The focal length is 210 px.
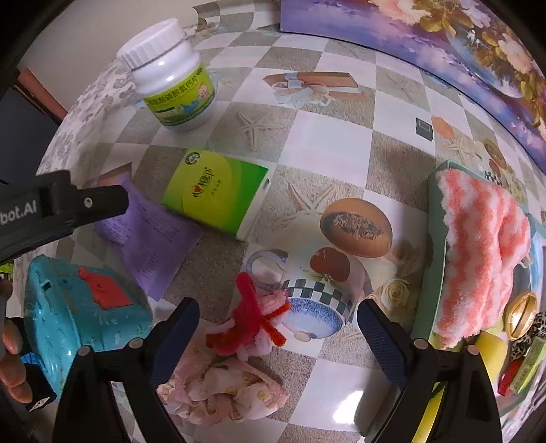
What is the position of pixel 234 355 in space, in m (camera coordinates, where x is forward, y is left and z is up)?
(0.122, 0.028, -0.077)

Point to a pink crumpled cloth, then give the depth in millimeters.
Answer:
(222, 392), 99 millimeters

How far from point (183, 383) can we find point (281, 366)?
6.6cm

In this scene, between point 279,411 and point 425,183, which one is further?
point 425,183

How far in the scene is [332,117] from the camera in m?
0.15

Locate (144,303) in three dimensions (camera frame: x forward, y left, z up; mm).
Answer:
(137, 105, -51)

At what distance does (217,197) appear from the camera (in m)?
0.12

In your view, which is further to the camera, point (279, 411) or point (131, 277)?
point (131, 277)

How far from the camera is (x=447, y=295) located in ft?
0.30

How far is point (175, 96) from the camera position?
117 millimetres

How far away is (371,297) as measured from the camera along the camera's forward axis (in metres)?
0.13

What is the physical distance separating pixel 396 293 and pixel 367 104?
16.7cm

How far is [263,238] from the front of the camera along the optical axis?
13.9 cm

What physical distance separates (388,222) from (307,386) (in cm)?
12.9

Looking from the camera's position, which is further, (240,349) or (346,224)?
(346,224)

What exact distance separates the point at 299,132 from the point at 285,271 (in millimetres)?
109

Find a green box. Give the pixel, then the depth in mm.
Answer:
(435, 211), 115 mm

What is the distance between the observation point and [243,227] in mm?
122

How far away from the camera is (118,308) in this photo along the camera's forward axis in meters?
0.10

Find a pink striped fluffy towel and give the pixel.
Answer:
(478, 256)
